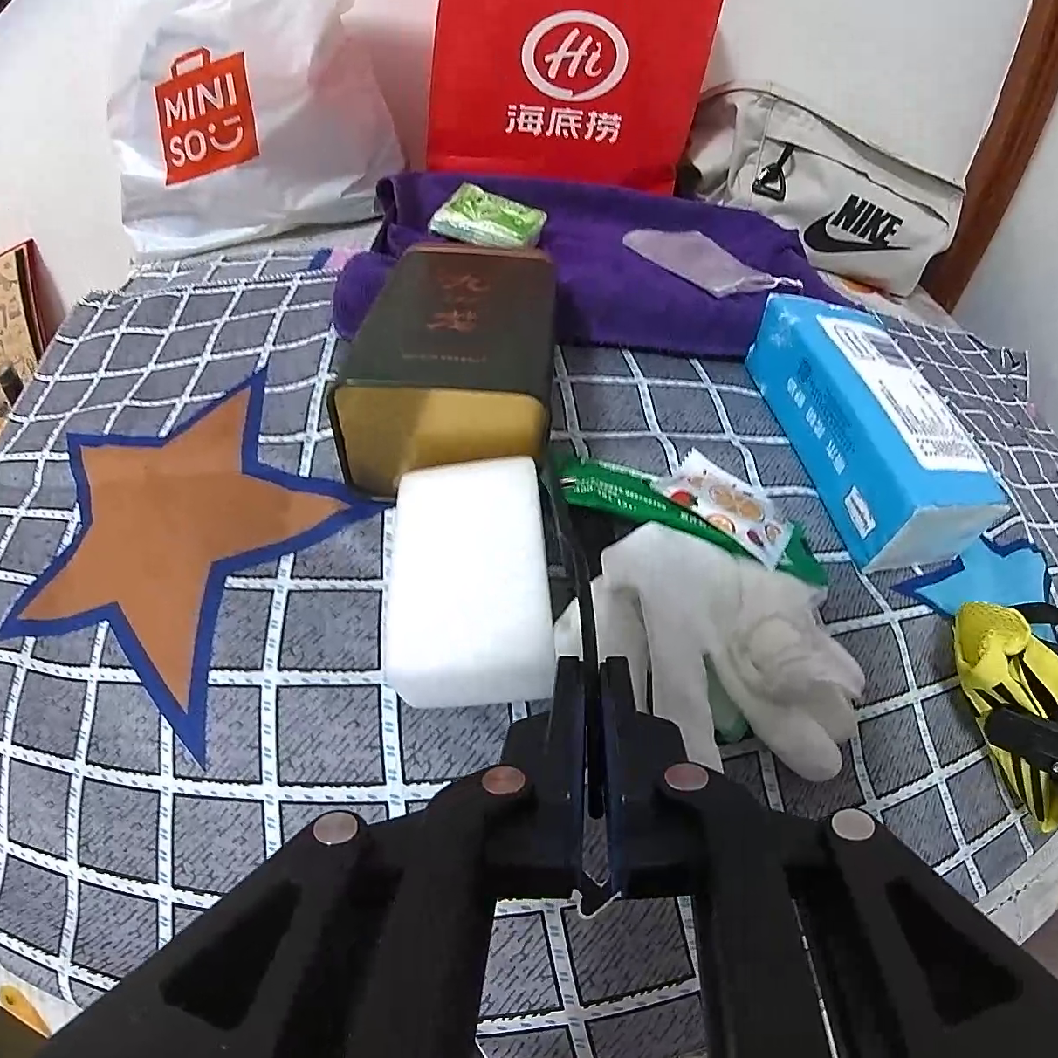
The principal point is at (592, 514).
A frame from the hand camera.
Q: Report x, y, z in metres for the blue tissue pack, relative to the camera, with axes x forward, y left, z up.
A: (0.204, -0.135, 0.028)
